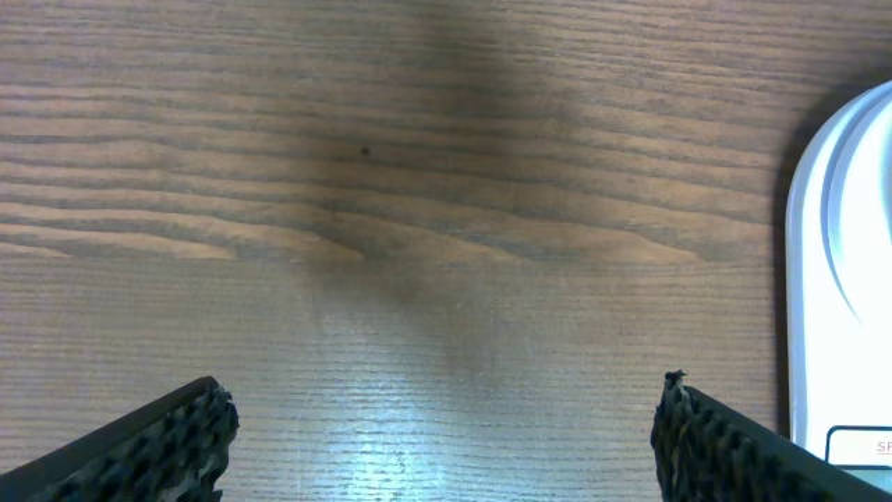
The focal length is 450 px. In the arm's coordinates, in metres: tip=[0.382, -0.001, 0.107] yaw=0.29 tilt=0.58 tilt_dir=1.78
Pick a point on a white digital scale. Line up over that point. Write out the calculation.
White digital scale: at (841, 193)
Spot straight below the gripper: (433, 354)
Offset right in the picture ≈ 0.174 m
Offset up in the picture ≈ 0.071 m
Picture right, in the arm's axes = (cos(yaw), sin(yaw)) = (cos(0.29), sin(0.29)) = (0.958, 0.286)
Picture up, in the arm's axes = (-sin(yaw), cos(yaw)) = (-0.286, 0.958)
Move = offset right × picture right + offset up × picture up = 0.174 × (0.958, 0.286) + 0.071 × (-0.286, 0.958) = (0.146, 0.118) m
Goal = tip + move = (0.382, -0.001) + (0.146, 0.118) = (0.528, 0.117) m
Distance to move = √(0.146² + 0.118²) = 0.188 m
Lined up before the move (within 0.02 m)? 0.188 ≥ 0.02, so no
